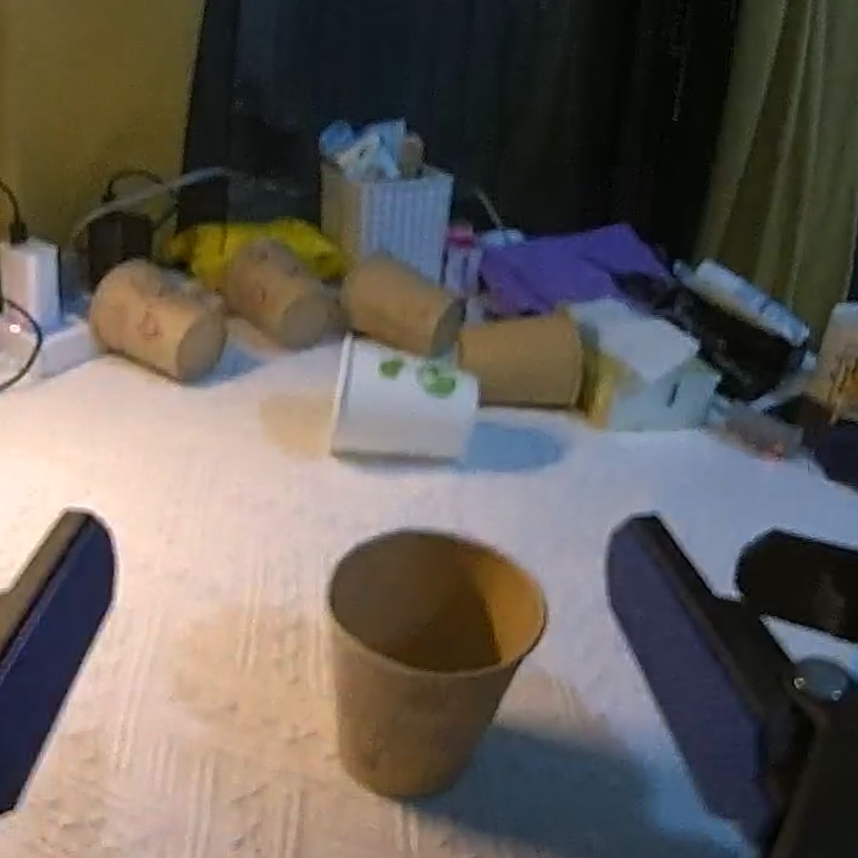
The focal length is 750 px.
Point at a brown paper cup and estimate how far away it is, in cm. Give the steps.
Location: (526, 359)
Edges: (458, 360), (582, 360)
Size in pixels = 582 - 458 = 124 px
Real size: about 8.6 cm
Depth = focal length * real size / size in pixels = 750 * 8.6 / 124 = 52.0 cm
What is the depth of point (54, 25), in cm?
49.2
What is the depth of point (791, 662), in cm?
7.4
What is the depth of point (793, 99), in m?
1.02
